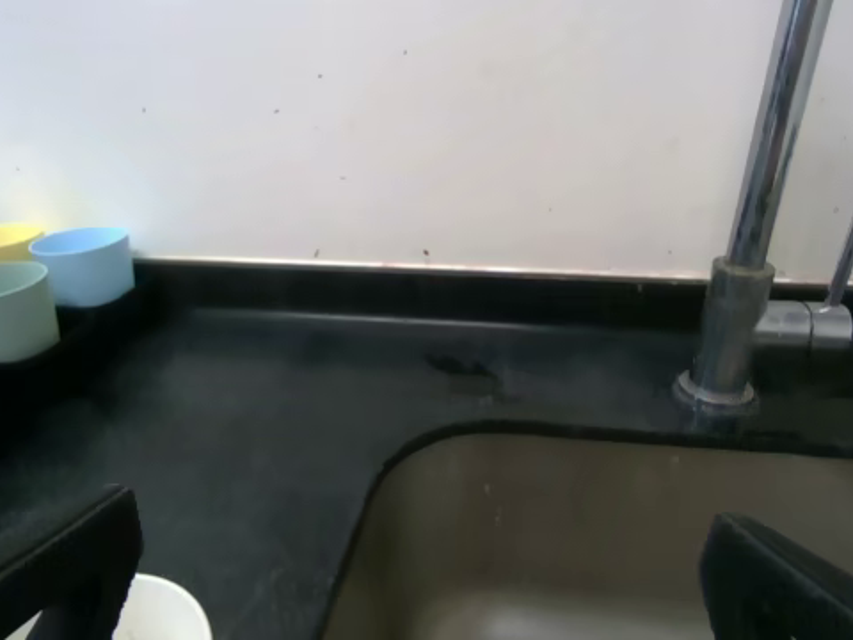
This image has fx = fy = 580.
To get my fingers lined up with the tap at x=752, y=232, which way and how far do I move sideways?
A: 201mm to the left
B: 201mm to the right
Answer: B
Estimate the left/right move needed to align the gripper with the white cup at x=167, y=610.
A: 76mm to the right
B: 76mm to the left
Answer: B
camera image wise should i go up or down to be aiming at the white cup at x=167, y=610
A: down
B: up
Answer: A
Give the along-axis distance from the fingertip plane to the white cup at x=167, y=610.
A: 37mm
B: 63mm
C: 12mm
D: 21mm
Answer: A
